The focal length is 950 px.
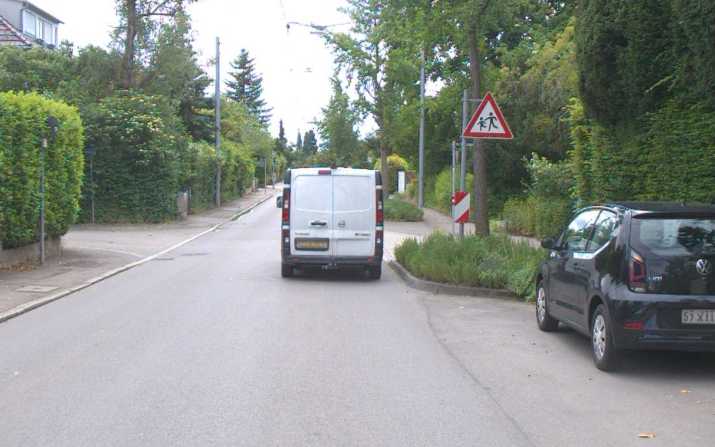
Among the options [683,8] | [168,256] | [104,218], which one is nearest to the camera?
[683,8]

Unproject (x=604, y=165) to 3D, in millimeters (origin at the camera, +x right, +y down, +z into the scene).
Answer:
(5150, -1160, 19904)

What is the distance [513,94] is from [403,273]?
77.2 ft

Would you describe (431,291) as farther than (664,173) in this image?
No

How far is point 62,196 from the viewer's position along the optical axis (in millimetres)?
20573

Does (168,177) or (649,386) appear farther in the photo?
(168,177)

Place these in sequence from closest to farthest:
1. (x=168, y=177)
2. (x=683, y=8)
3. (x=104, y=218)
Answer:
(x=683, y=8) → (x=104, y=218) → (x=168, y=177)

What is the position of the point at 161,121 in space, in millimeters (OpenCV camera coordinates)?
(-7144, -3531, 34588)

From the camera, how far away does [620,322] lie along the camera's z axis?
8.30 meters

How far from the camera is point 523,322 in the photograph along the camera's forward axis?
1161cm

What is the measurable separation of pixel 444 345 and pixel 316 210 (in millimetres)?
6790

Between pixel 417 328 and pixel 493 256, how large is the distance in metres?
4.65

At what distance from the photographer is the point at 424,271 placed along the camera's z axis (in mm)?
16297

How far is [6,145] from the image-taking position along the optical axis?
16.8m

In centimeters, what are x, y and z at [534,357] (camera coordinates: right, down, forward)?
(170, 122, 918)

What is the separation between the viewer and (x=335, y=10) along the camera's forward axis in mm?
42736

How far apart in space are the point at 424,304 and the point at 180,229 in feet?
74.3

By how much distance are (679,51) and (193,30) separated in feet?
99.0

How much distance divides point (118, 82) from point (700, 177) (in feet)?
87.9

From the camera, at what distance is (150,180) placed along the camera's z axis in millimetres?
35409

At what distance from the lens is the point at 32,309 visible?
12.8m

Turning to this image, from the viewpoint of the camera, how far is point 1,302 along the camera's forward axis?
13.2 meters

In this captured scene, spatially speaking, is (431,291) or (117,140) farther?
(117,140)
